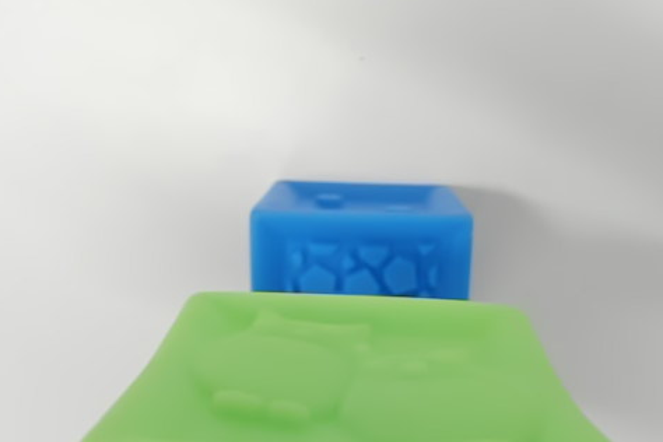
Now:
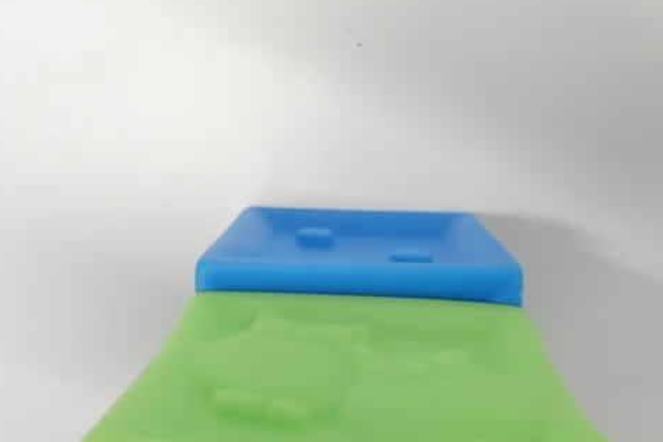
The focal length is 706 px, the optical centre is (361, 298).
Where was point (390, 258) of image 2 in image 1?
[383, 210]
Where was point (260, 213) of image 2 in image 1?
[287, 185]
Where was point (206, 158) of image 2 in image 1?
[247, 144]
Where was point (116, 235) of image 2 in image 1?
[178, 202]
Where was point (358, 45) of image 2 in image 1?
[361, 60]
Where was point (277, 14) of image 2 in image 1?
[301, 37]
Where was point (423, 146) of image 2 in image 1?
[409, 135]
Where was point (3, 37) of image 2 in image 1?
[98, 52]
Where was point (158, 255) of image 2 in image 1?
[209, 217]
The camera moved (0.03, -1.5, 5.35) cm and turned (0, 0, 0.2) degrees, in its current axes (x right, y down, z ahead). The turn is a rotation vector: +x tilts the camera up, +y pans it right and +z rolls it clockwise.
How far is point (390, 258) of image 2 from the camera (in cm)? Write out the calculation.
Match in image 1: (383, 210)
Lens distortion: small
With the camera's turn undone = (383, 210) rotated by (0, 0, -0.2) degrees = (383, 210)
Parallax in y = 210 - 258 = -48 px
Pixels from centre = 210 - 298 = -88 px
Depth = (focal length * move down - pixels from centre * move ahead) / parallax = (706 * (-1.5) - (-88) * 5.35) / (-48) = (-1059 - (-470.8)) / (-48) = -588.2 / (-48) = 12.3 cm
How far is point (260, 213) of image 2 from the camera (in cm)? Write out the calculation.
Match in image 1: (287, 185)
Lens distortion: small
With the camera's turn undone = (287, 185) rotated by (0, 0, -0.2) degrees = (287, 185)
Parallax in y = 185 - 213 = -28 px
Pixels from centre = 185 - 298 = -113 px
Depth = (focal length * move down - pixels from centre * move ahead) / parallax = (706 * (-1.5) - (-113) * 5.35) / (-28) = (-1059 - (-604.55)) / (-28) = -454.45 / (-28) = 16.2 cm
